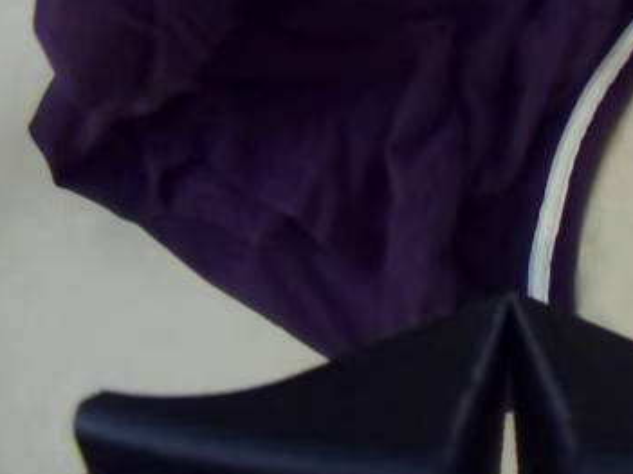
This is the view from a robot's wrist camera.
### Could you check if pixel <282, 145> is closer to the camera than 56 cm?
yes

